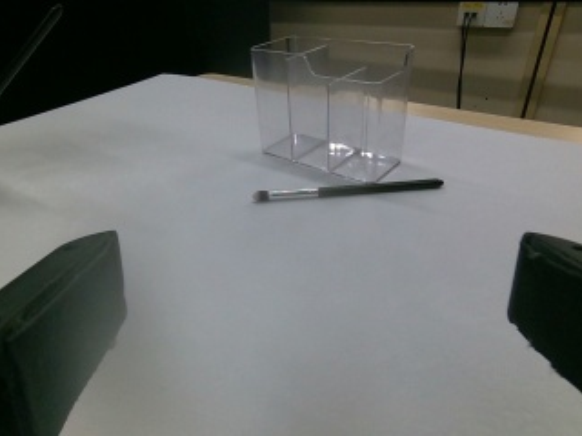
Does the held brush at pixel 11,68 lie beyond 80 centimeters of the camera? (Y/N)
N
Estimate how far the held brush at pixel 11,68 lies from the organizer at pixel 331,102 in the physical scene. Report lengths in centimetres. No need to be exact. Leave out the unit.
26
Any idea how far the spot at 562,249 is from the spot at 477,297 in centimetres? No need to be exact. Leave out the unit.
16
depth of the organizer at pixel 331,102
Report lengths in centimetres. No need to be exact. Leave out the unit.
31
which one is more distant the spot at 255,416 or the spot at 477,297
spot at 477,297
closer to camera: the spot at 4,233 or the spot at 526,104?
spot at 4,233
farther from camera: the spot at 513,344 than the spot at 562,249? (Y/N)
Y
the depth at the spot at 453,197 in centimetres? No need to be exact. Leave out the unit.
31
